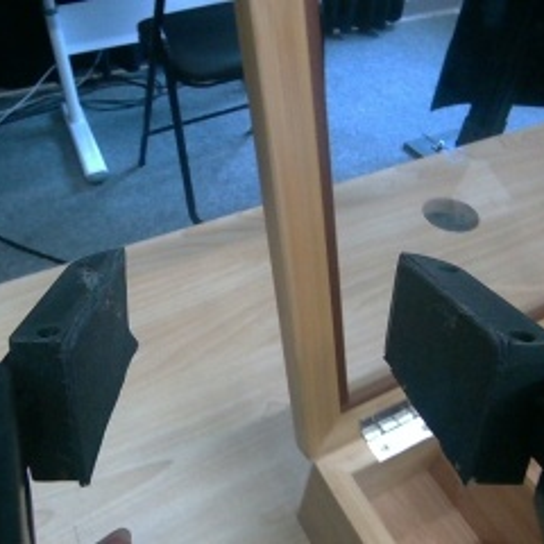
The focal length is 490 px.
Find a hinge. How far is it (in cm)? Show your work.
Location: (393, 429)
Endpoints: (385, 412), (404, 450)
Apparent size = √((404 - 385)² + (450 - 412)²) = 42 px
Real size ≈ 1.9 cm
Depth = focal length · real size / apparent size = 490 · 1.9 / 42 = 22.2 cm
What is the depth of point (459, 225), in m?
0.219
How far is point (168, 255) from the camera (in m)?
0.421
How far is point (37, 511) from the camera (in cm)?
27.7
